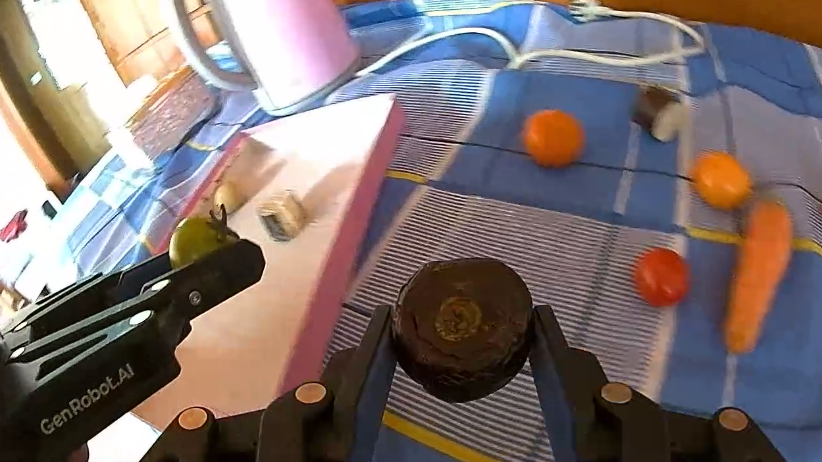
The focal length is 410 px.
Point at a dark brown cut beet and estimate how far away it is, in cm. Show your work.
Pixel: (461, 319)
Edge pixels: (391, 330), (530, 330)
Apparent span = 530 - 391 = 139 px
Real span ≈ 3.7 cm
Distance = focal length · real span / apparent span = 410 · 3.7 / 139 = 10.9 cm
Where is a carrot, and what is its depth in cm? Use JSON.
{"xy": [765, 254], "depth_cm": 16.6}
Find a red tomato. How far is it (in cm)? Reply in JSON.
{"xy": [662, 275], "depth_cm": 17.7}
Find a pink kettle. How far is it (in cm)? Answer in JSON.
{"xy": [282, 25], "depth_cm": 37.8}
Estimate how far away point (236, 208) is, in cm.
32.8
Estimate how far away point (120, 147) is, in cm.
47.0
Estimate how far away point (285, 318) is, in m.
0.227
